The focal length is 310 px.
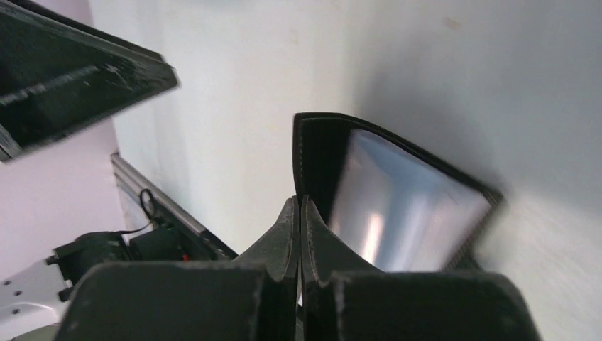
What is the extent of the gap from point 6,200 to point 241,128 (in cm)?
54.5

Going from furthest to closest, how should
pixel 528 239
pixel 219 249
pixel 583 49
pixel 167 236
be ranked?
pixel 167 236 > pixel 219 249 > pixel 528 239 > pixel 583 49

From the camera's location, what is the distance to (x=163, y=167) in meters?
0.450

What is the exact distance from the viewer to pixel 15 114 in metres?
0.135

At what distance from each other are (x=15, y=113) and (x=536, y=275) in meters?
0.252

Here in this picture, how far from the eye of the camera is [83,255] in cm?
36.4

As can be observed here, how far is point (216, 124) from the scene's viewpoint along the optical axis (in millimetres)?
315

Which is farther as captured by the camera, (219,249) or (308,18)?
(219,249)

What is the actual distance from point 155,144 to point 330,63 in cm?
34.6

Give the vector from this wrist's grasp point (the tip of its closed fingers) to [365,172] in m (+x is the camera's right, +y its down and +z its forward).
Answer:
(0.039, -0.015, 0.039)

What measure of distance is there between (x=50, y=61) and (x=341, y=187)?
16.6 centimetres

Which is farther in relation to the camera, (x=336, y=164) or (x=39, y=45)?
(x=336, y=164)

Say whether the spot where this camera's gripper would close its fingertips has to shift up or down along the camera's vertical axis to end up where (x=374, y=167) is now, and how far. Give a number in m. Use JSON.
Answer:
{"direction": "up", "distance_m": 0.019}

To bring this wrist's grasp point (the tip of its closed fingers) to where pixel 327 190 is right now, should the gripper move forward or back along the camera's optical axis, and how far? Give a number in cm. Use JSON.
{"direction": "forward", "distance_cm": 5.6}

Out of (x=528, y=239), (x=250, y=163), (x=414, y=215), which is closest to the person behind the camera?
(x=528, y=239)

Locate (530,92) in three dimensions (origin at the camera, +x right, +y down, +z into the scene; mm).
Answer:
(96, -33, 128)

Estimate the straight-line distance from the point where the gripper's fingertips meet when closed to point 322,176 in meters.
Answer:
0.054

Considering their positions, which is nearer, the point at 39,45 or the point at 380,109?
the point at 39,45

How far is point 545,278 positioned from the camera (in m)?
0.143

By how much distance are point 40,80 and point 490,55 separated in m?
0.202

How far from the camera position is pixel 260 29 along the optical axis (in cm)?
23.2

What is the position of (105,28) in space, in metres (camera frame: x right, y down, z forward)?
(-0.307, -0.220, 0.469)

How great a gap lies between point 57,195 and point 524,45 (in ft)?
2.459

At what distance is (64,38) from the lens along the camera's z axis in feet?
0.450

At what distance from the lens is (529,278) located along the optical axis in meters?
0.148

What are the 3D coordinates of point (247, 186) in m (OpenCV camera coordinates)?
(-0.056, 0.016, 0.304)

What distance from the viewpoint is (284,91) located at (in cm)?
23.2
